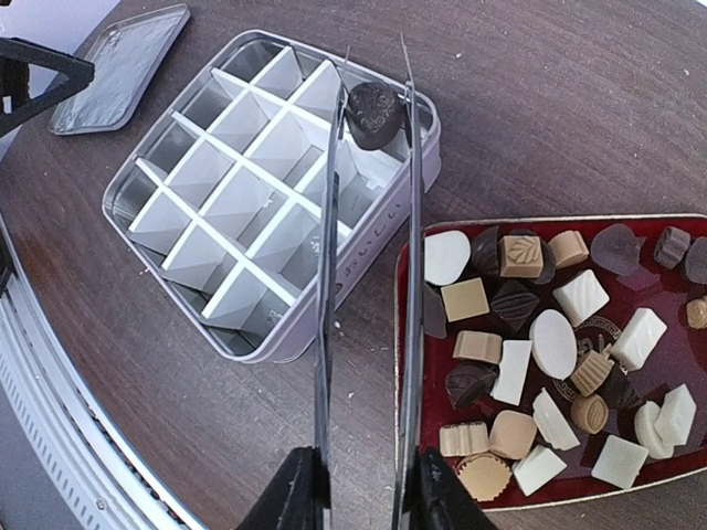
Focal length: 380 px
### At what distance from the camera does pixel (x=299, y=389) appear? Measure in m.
0.227 metres.

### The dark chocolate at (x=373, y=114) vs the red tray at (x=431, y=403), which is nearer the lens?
The dark chocolate.

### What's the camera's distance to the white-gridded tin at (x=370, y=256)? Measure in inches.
9.0 inches.

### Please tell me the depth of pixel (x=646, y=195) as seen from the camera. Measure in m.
0.209 metres.

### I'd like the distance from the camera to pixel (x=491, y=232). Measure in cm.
20.1 centimetres.

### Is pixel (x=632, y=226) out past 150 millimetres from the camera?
Yes.

